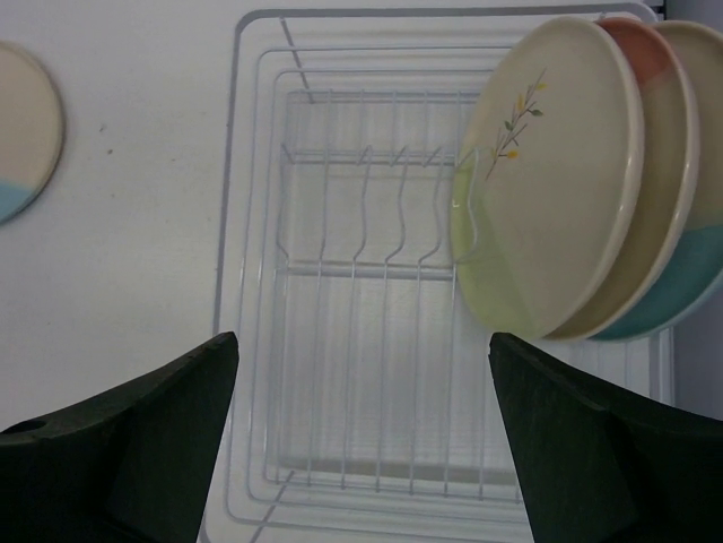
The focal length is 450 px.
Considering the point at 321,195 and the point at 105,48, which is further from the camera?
the point at 105,48

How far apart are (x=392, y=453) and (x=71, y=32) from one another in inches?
21.51

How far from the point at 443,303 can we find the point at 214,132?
0.285m

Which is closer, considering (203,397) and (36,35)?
(203,397)

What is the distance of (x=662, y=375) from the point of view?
15.16 inches

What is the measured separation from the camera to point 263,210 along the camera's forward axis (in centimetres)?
43.6

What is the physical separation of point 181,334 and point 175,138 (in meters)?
0.198

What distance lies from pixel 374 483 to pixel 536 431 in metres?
0.333

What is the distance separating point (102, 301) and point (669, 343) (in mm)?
537

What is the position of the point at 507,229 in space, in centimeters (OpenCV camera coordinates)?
(10.1, -3.3, 31.9)

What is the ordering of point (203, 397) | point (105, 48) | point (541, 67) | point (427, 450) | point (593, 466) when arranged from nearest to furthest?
point (593, 466) < point (203, 397) < point (541, 67) < point (427, 450) < point (105, 48)

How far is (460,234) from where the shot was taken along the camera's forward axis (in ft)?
1.289

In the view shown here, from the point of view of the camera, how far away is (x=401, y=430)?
404 millimetres

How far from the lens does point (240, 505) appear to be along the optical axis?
413 millimetres

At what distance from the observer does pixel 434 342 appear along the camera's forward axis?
409 millimetres

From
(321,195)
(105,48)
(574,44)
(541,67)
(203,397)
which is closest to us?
(203,397)

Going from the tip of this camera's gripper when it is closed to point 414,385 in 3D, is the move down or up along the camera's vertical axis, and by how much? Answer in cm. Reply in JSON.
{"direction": "down", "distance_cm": 7.7}

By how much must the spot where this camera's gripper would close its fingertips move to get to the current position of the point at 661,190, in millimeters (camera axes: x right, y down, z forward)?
(149, -65, 71)

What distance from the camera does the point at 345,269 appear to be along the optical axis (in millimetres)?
423

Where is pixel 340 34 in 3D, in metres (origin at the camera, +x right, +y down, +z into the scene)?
(-0.027, -0.241, 0.445)

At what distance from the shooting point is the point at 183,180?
44.6 centimetres

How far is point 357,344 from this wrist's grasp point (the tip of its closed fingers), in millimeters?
270

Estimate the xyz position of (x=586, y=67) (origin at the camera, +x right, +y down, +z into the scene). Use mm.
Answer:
(123, -116, 247)

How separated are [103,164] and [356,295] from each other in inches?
11.70

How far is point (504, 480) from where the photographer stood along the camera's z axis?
1.287 feet

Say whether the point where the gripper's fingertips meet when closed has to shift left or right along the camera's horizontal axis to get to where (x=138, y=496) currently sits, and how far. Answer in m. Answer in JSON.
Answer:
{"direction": "left", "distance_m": 0.042}
